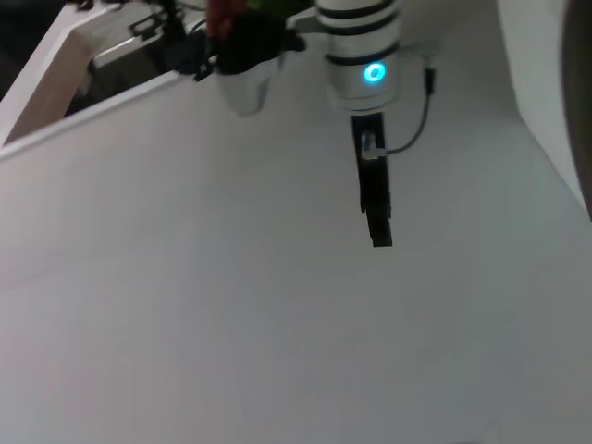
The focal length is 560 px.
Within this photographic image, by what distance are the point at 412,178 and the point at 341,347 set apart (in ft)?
0.86

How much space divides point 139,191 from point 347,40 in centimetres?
67.2

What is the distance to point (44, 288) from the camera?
95.5 centimetres

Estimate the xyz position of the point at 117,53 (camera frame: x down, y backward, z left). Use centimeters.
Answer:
(-47.6, -157.6, 47.9)

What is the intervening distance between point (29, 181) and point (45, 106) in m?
0.41

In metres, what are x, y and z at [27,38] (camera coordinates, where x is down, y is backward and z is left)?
(-0.732, -2.236, 1.031)

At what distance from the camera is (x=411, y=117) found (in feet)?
2.76

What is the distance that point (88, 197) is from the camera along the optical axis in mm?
1087

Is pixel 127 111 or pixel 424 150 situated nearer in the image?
pixel 424 150

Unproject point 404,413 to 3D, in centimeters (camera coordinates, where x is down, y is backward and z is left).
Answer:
(18.4, -55.3, -11.2)

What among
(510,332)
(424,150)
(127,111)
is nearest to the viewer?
(510,332)

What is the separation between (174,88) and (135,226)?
1.337 ft

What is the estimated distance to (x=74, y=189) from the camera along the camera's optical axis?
1.13 metres

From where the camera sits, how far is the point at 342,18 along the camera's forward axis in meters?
0.43

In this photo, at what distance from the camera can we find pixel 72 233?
1029mm

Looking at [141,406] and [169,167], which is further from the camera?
[169,167]

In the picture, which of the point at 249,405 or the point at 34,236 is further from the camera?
the point at 34,236

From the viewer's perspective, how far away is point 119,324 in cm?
82.0

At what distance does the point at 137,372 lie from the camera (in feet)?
2.44

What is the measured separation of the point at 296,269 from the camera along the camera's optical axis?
29.24 inches

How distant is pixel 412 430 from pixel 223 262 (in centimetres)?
37.5

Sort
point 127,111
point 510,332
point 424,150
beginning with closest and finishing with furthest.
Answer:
point 510,332 < point 424,150 < point 127,111

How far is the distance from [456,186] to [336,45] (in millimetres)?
335
